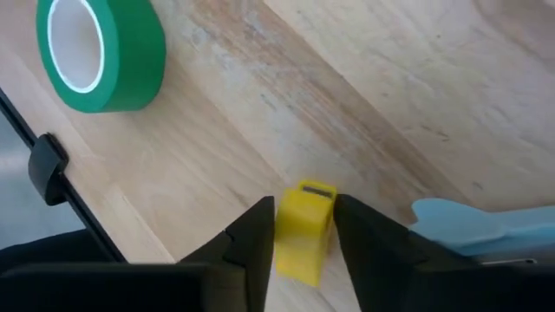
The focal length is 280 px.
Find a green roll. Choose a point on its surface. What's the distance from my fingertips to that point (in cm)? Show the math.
Where the fingertips would meet: at (305, 205), depth ≈ 10.9 cm
Green roll: at (99, 35), depth ≈ 11.7 cm
Forward = object depth − fingertip depth = 11.7 − 10.9 = 0.8 cm
Right of the fingertips ≈ -8.6 cm
Down from the fingertips ≈ -7.0 cm
Straight-line distance = √(forward² + right² + down²) = √(0.8² + (-8.6)² + (-7.0)²) = 11.1 cm
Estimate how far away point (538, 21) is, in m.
0.075
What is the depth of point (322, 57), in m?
0.102
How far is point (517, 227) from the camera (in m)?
0.073
